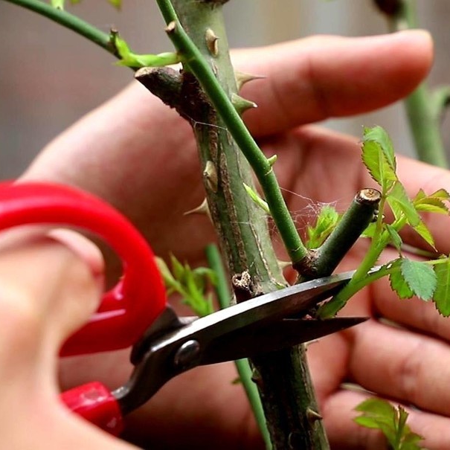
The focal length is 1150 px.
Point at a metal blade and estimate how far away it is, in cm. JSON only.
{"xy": [266, 309], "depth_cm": 27.3}
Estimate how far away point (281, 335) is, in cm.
27.9
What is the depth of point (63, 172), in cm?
41.6
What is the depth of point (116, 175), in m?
0.41
